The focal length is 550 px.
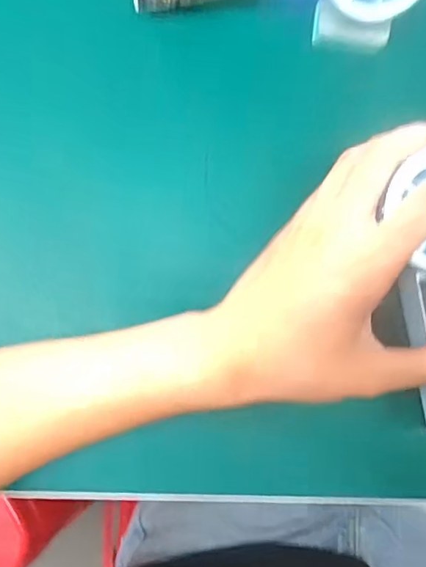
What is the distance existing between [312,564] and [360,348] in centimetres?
26.9

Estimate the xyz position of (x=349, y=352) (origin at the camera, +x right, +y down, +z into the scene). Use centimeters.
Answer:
(6.6, 3.5, 26.5)

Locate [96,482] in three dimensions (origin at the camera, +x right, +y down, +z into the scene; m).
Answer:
(-0.067, 0.116, 0.302)

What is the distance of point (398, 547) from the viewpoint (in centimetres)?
48.1

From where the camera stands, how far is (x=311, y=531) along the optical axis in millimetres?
469

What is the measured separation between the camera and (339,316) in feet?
0.85

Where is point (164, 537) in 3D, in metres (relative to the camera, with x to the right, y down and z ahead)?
(-0.045, 0.241, 0.487)

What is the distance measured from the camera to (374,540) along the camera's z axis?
18.88 inches

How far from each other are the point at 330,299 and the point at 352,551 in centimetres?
31.7

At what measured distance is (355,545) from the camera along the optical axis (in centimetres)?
46.8

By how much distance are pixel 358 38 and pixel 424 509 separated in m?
0.42

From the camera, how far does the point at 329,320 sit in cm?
26.0

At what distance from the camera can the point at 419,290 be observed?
0.29m

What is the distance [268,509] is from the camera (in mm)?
483

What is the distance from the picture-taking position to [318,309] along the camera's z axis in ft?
0.85
